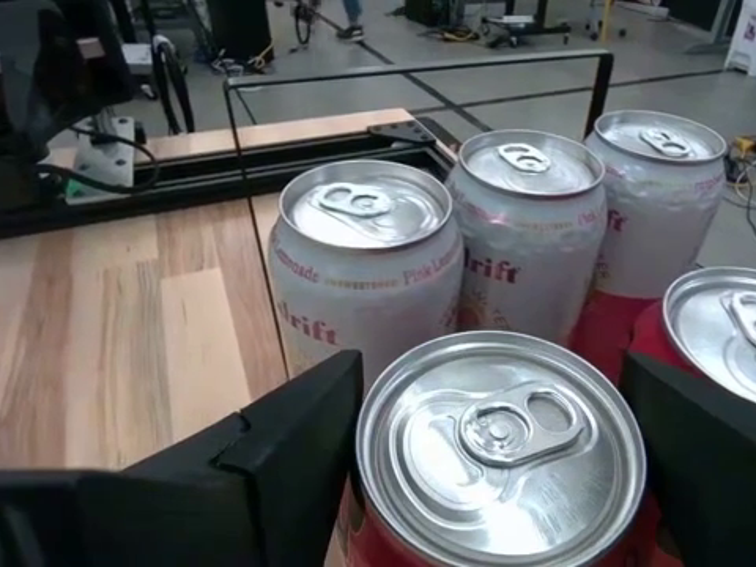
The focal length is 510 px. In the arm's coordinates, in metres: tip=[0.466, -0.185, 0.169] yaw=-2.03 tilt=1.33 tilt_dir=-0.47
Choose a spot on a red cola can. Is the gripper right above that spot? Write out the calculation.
Red cola can: pixel (498, 471)
Spot straight below the gripper: (496, 373)
Offset right in the picture ≈ -0.002 m
Offset up in the picture ≈ -0.025 m
Picture right, in the arm's axes = (cos(yaw), sin(yaw)) = (cos(-2.03), sin(-2.03)) = (-0.443, -0.896)
Picture up, in the arm's axes = (-sin(yaw), cos(yaw)) = (0.896, -0.443)
Move = offset right * picture right + offset up * picture up = -0.002 * (-0.443, -0.896) + (-0.025) * (0.896, -0.443) = (-0.022, 0.013) m
Target = tip + move = (0.466, -0.185) + (-0.022, 0.013) = (0.444, -0.172) m
Length of the move = sqrt((-0.022)^2 + 0.013^2) = 0.026 m
Lined up (within 0.02 m)? 0.026 >= 0.02, so no
